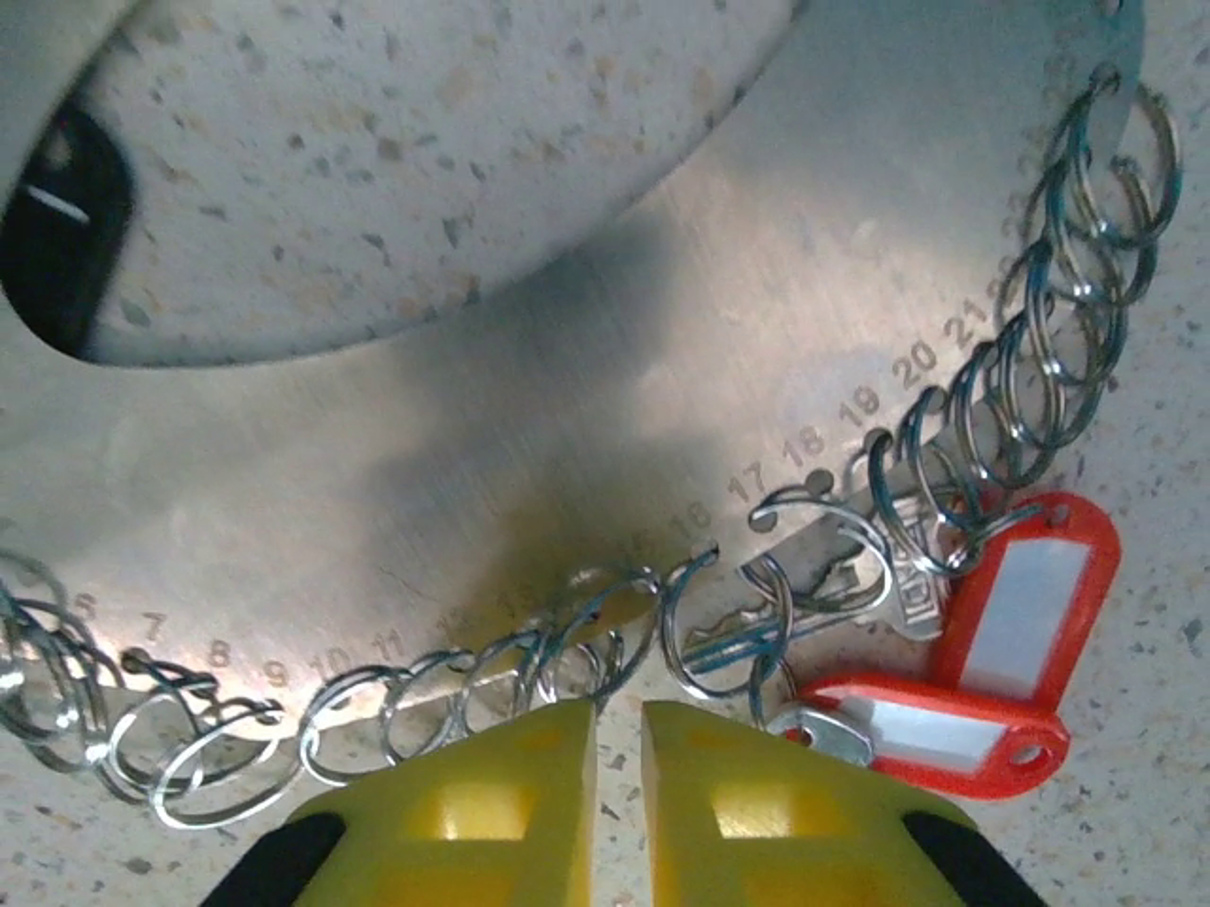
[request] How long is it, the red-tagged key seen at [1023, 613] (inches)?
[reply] 1.4
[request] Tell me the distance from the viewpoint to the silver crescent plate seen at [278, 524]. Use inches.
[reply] 4.2
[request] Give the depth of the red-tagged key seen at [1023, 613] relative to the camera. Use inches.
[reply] 4.6
